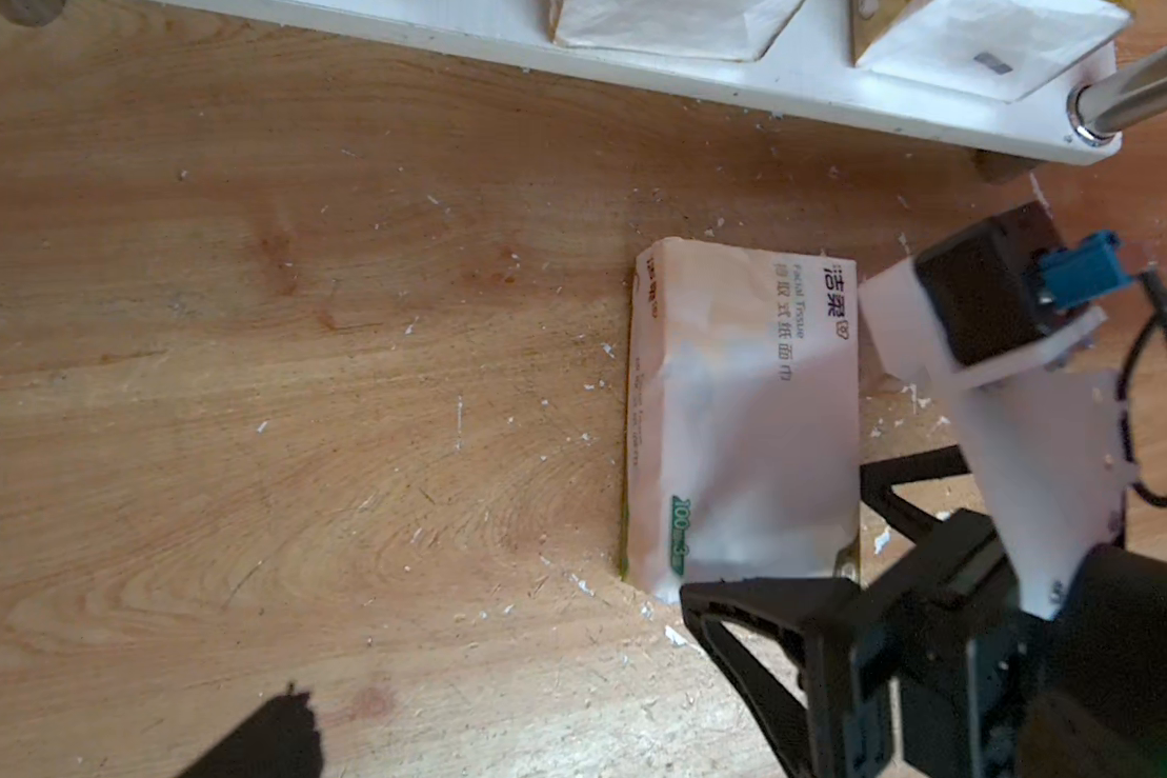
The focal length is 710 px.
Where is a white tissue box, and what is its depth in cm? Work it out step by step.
Position in the image: (742, 376)
Edge pixels: (628, 418), (857, 426)
Apparent size = √((857 - 628)² + (426 - 418)²) = 229 px
True size ≈ 9.8 cm
Distance from the camera = focal length × true size / apparent size = 710 × 9.8 / 229 = 30.4 cm
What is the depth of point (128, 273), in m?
0.27
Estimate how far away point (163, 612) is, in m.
0.26
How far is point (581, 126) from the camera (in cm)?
33.5
